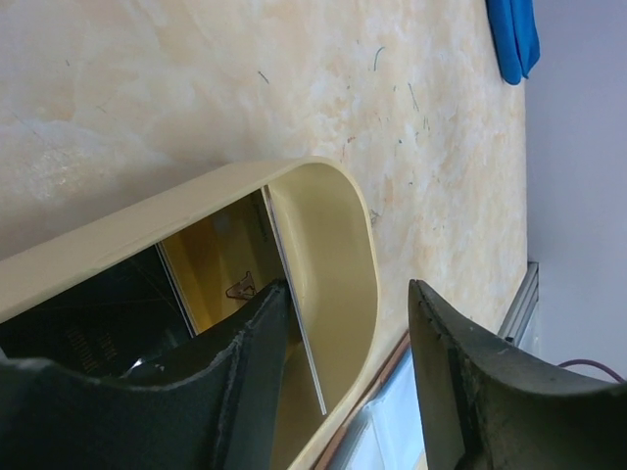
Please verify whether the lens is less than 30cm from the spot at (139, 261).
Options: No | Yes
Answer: Yes
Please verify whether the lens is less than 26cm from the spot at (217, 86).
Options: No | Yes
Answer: Yes
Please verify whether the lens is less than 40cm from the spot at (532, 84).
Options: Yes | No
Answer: No
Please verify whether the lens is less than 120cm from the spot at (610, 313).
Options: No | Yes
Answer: Yes
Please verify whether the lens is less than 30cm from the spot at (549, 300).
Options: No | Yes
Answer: No
